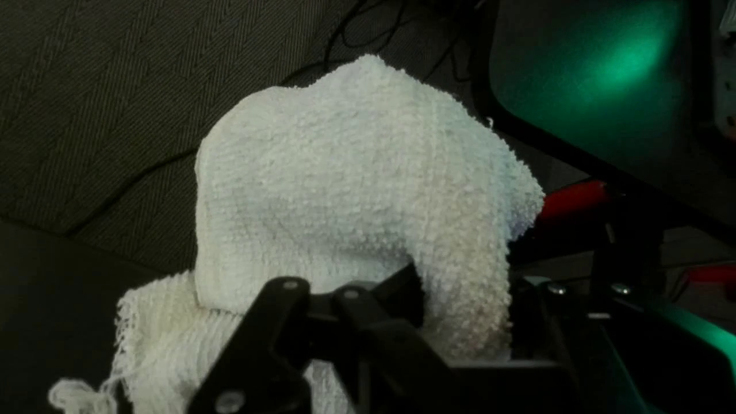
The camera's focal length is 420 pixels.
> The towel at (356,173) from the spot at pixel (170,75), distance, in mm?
931
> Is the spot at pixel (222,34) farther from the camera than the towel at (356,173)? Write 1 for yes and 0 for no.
1
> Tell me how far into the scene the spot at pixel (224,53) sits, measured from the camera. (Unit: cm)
97
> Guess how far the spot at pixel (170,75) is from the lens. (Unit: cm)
91
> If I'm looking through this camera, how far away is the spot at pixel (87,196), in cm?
81
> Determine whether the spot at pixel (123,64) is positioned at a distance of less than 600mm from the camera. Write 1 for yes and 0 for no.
0
